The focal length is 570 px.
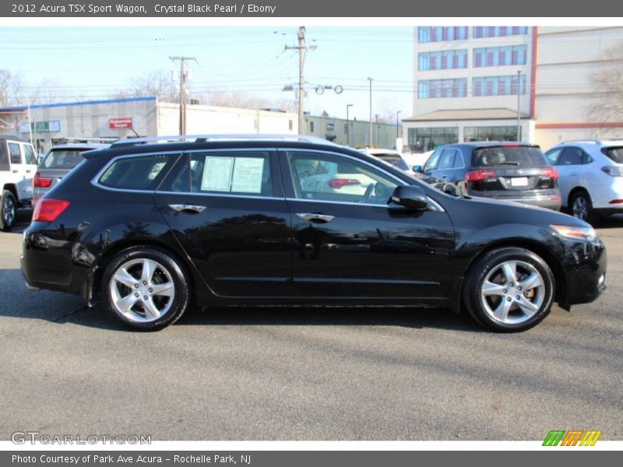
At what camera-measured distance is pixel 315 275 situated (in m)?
4.87

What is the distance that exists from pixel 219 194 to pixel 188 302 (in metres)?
1.01

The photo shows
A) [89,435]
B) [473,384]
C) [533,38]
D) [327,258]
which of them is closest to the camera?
[89,435]

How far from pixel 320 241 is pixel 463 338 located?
146cm

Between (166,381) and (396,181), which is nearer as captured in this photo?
(166,381)

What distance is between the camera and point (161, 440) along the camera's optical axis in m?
3.22

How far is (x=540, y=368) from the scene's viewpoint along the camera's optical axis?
13.6 ft

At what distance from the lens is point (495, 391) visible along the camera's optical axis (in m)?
3.79

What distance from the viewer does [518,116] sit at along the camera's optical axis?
65125mm

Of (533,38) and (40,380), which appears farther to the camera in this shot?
(533,38)

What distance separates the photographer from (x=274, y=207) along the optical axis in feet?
16.0

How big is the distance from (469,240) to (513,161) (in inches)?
208

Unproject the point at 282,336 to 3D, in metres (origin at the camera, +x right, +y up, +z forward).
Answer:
(-0.25, -0.89, 4.88)

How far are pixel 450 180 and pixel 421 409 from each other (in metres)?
7.21

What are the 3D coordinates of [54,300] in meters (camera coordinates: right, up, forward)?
(-2.75, -0.72, 6.07)

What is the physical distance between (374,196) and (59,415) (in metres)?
2.93

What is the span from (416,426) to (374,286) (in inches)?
65.8

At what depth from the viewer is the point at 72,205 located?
505 centimetres

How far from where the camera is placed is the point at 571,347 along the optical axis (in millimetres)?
4551

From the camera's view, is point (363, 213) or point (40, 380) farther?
point (363, 213)

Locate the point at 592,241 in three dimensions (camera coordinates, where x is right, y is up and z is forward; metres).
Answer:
(2.47, -0.07, 4.98)

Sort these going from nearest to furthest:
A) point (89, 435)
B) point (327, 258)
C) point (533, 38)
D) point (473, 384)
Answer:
point (89, 435)
point (473, 384)
point (327, 258)
point (533, 38)

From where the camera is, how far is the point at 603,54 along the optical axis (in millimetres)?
66688
